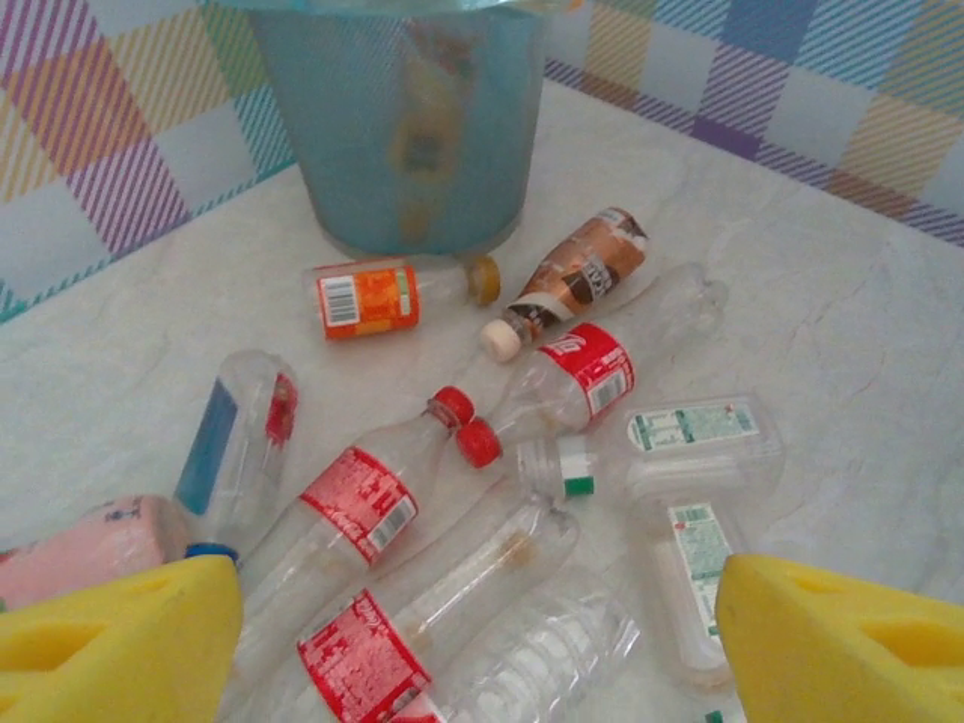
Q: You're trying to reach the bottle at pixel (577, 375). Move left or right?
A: right
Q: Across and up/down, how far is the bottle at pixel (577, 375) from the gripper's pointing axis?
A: right 7.0 centimeters, down 11.0 centimeters
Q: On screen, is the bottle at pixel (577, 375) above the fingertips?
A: yes
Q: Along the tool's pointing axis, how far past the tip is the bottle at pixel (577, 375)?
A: roughly 28.7 centimeters
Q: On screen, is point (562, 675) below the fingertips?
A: yes
